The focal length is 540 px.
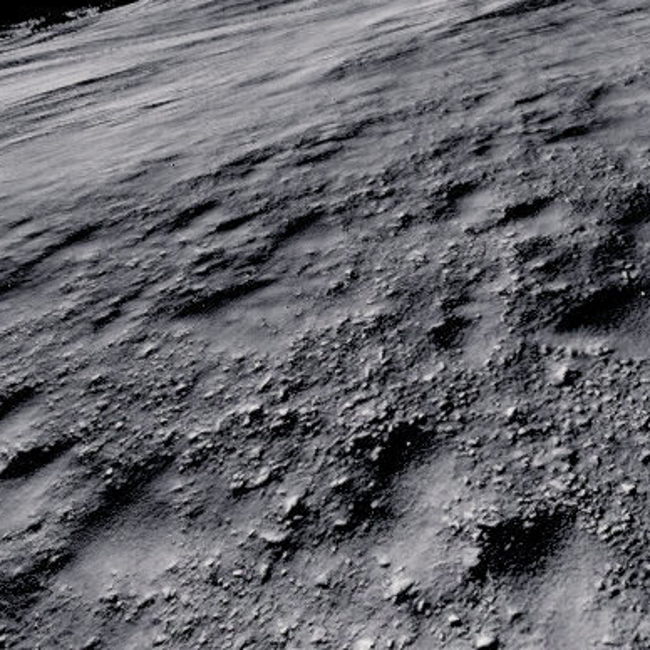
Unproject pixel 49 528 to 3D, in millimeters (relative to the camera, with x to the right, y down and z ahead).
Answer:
(-2136, 1537, 4439)

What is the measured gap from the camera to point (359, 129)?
393 inches

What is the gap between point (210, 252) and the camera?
7.36 m

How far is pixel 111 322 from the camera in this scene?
6.53 meters

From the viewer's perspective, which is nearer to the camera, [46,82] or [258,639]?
[258,639]

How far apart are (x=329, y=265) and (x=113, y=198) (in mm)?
5760

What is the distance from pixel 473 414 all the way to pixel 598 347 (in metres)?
1.24

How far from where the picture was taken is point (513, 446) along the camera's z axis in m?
4.00

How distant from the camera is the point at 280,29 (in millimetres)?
28886

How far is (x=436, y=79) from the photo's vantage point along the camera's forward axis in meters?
11.8

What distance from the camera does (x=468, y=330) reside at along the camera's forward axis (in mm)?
4992

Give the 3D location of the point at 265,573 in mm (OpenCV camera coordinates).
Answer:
(-384, 1572, 3744)

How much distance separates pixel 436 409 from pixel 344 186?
460 centimetres

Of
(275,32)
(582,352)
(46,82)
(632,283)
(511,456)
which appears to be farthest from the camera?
(46,82)

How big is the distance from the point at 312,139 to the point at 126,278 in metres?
4.80

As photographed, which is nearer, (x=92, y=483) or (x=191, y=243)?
(x=92, y=483)

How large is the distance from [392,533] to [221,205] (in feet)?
20.4

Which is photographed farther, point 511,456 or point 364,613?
point 511,456

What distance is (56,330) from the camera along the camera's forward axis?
21.9 ft

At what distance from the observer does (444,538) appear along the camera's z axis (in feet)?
11.9

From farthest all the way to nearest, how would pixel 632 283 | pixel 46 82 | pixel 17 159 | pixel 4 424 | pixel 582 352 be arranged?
pixel 46 82
pixel 17 159
pixel 4 424
pixel 632 283
pixel 582 352

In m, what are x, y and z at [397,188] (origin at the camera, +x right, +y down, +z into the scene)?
(1.06, -2.00, 7.56)

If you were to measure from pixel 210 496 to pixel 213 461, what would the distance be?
320 mm
